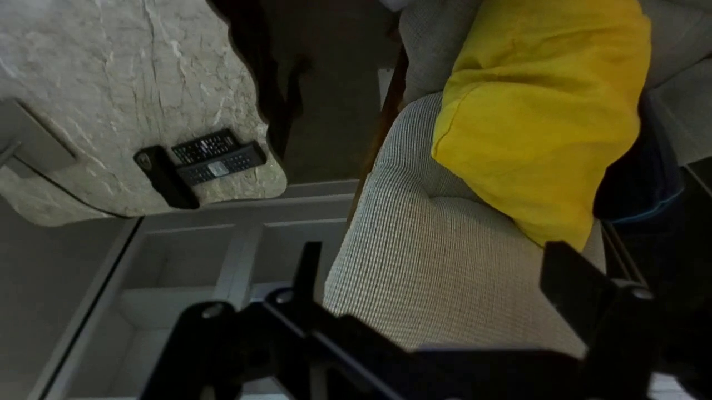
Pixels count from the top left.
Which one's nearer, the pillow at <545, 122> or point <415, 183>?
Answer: The pillow at <545, 122>.
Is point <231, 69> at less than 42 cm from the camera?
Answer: No.
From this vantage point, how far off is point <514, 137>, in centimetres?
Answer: Approximately 45.3 cm.
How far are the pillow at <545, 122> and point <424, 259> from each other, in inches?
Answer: Approximately 8.5 in.
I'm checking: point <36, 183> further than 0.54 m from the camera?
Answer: Yes.
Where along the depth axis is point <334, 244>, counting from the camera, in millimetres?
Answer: Approximately 1420 mm.
